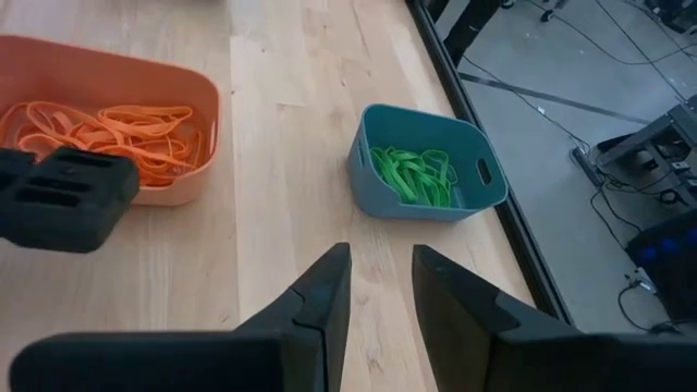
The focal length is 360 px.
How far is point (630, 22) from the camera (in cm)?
453.0
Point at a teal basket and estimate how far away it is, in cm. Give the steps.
Position in the image: (407, 130)
Edge pixels: (349, 159), (500, 167)
Size in the image = sqrt((500 - 349)**2 + (167 - 159)**2) = 151 px
Actual size ~ 15.9 cm
Distance = focal length * actual size / size in the image = 360 * 15.9 / 151 = 37.9 cm
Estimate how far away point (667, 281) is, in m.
1.75
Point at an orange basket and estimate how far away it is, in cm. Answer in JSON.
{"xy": [88, 80], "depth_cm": 26.4}
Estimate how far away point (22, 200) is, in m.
0.13
